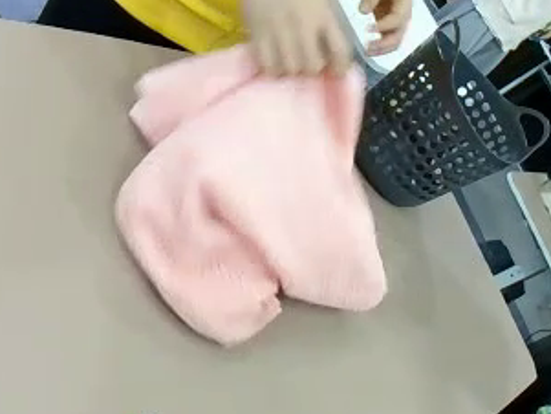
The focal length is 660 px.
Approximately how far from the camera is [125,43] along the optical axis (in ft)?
2.425

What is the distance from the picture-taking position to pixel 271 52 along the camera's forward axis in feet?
2.051

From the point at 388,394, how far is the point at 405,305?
16.3cm

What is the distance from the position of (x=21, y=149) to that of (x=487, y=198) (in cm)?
326.5

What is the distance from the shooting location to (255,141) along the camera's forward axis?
24.85 inches

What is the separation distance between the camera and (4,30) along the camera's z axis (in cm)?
60.9

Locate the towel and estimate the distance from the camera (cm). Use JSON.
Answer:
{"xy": [259, 189], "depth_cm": 62.9}

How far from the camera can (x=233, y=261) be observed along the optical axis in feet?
2.086

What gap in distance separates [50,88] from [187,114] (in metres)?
0.143

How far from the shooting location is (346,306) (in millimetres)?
712

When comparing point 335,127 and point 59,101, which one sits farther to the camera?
point 335,127

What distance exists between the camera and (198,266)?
0.612 m

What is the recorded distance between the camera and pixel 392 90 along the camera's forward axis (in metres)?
0.956

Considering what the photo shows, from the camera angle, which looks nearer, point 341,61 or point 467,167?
point 341,61

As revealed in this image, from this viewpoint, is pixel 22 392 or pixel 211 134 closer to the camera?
pixel 22 392

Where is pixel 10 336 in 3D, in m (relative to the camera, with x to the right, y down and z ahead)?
(-0.203, 0.094, 0.471)

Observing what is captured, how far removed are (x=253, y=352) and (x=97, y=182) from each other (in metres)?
0.225

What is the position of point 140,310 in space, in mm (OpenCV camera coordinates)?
(-121, 90, 575)
